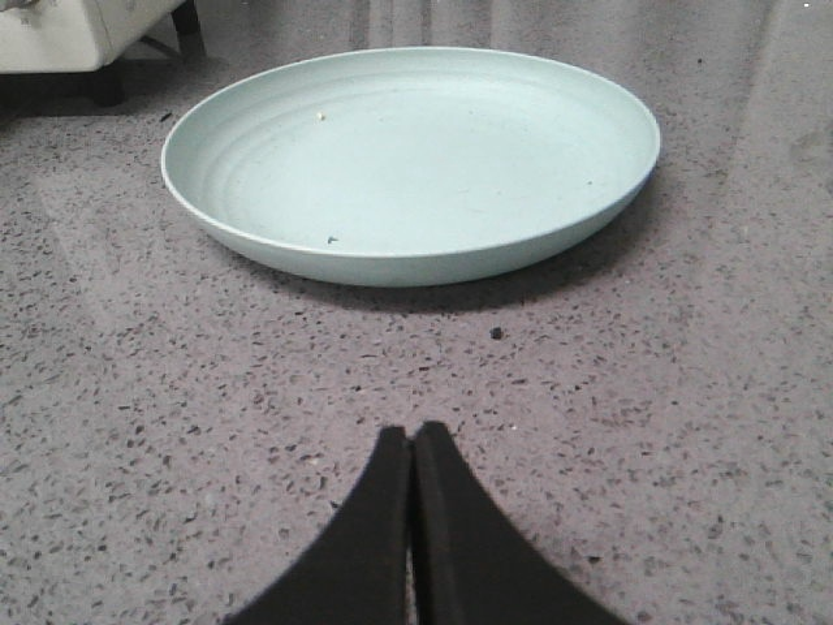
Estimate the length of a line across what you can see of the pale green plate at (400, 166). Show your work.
Real span ≈ 18.1 cm
Edge pixels: (166, 178), (657, 154)
Apparent span = √((657 − 166)² + (178 − 154)²) = 492 px
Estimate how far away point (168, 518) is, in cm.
15.4
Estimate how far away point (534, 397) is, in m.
0.180
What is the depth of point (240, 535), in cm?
15.0
